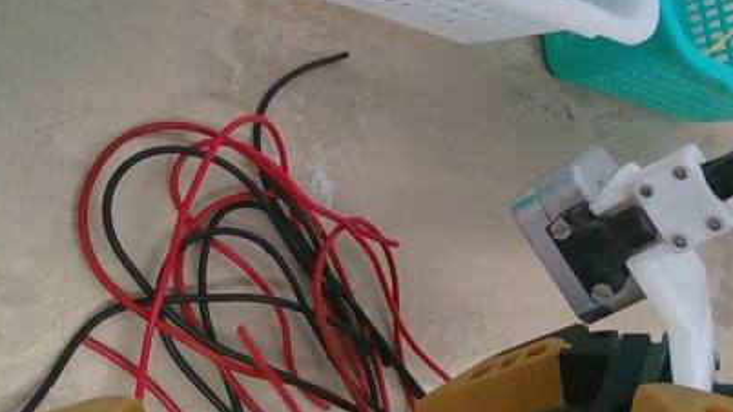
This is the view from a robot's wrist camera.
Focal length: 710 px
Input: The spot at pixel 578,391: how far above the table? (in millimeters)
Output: roughly 114 mm
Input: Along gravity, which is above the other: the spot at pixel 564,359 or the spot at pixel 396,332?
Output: the spot at pixel 564,359
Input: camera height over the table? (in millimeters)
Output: roughly 265 mm
